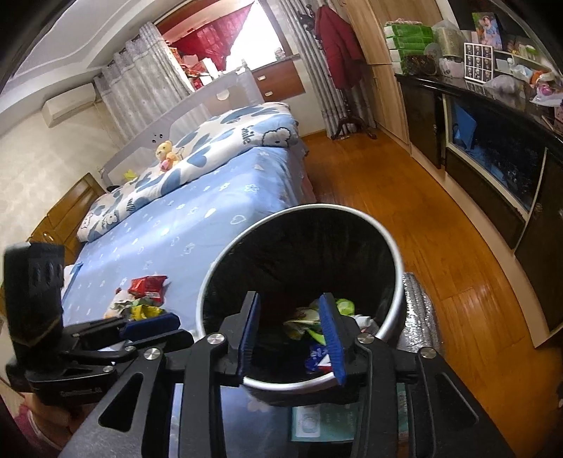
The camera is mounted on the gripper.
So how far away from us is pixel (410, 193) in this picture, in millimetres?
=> 1076 mm
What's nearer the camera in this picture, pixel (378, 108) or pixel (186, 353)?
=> Pixel (186, 353)
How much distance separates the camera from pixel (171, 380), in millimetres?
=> 61 mm
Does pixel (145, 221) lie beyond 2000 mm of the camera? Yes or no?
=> No
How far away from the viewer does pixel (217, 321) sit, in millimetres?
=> 207 mm
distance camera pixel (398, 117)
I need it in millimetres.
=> 1230 mm
